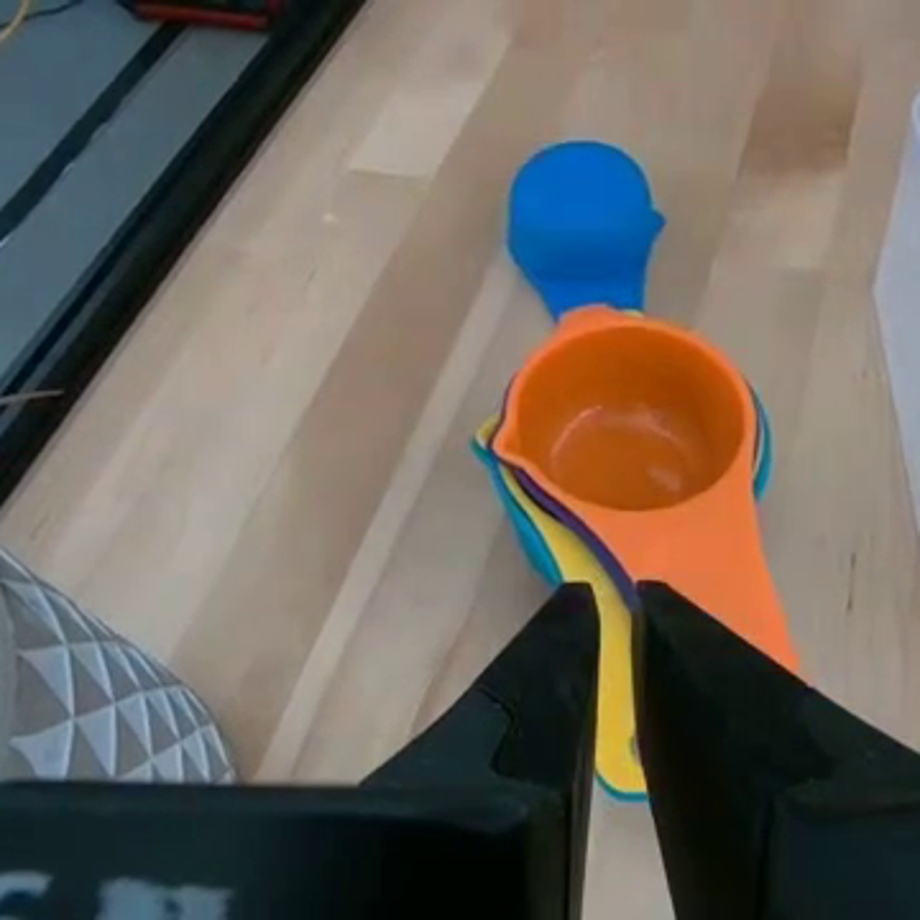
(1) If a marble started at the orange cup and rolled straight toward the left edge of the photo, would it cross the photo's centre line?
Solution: yes
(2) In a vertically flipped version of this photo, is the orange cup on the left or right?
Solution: right
